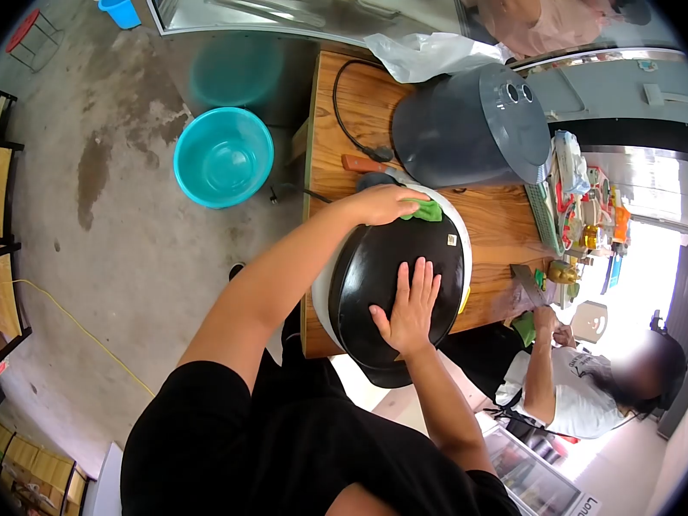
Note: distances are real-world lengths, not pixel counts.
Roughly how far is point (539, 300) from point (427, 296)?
0.620m

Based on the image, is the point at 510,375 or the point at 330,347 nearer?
the point at 330,347

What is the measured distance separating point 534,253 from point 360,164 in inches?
31.04

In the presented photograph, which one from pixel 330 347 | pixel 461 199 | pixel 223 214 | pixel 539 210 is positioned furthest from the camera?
pixel 223 214

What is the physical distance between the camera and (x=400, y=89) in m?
0.521

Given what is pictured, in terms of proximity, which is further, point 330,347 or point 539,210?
point 539,210

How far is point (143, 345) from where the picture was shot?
1.144m

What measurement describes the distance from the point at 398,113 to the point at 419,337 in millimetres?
460

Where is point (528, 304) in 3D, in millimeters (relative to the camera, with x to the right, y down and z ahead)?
(752, 183, 873)

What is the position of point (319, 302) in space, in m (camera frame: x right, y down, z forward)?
(-0.046, 0.087, 0.504)

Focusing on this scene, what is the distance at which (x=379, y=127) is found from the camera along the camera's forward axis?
52.7cm

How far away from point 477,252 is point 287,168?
874mm

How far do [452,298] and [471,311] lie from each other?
15.0 centimetres

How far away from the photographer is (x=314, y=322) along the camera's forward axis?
0.547 m

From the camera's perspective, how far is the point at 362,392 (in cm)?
110.8

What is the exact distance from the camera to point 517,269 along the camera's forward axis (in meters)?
0.775

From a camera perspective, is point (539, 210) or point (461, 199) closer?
point (461, 199)

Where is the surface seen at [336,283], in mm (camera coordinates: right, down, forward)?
(-12, 42, 427)

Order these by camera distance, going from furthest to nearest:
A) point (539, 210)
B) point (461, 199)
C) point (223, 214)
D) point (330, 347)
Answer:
point (223, 214) > point (539, 210) > point (461, 199) > point (330, 347)

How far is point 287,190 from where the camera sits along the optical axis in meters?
1.156

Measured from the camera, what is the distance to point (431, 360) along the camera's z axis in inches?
15.98

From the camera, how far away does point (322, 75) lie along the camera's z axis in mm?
460

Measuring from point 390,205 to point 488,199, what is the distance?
49.3 cm
